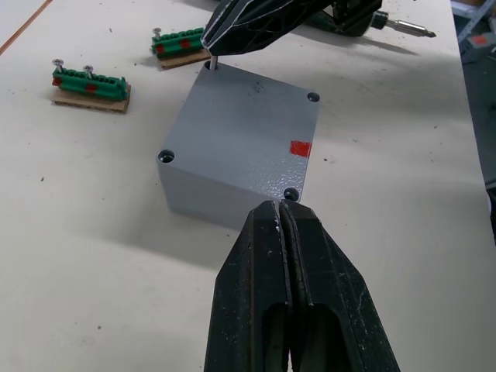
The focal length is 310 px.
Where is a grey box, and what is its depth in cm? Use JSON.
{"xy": [235, 150], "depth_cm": 15.3}
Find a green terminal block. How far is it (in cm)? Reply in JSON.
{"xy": [104, 87], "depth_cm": 21.2}
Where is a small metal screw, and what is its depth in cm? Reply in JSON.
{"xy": [57, 62], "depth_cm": 20.2}
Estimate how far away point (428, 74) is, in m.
0.295
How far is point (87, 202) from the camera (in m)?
0.188
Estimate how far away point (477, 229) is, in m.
0.215
